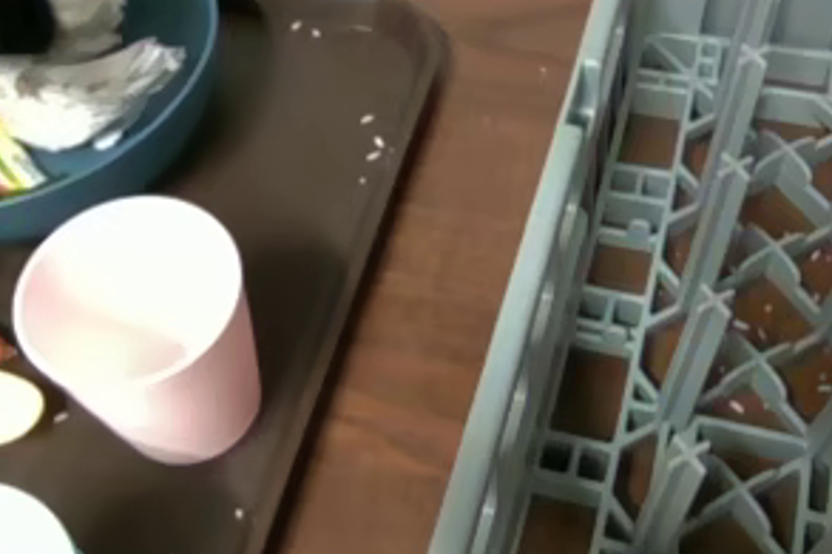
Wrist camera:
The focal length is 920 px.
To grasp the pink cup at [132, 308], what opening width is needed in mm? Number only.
72
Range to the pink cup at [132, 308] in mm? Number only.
344
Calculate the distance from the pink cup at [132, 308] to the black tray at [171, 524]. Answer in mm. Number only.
83
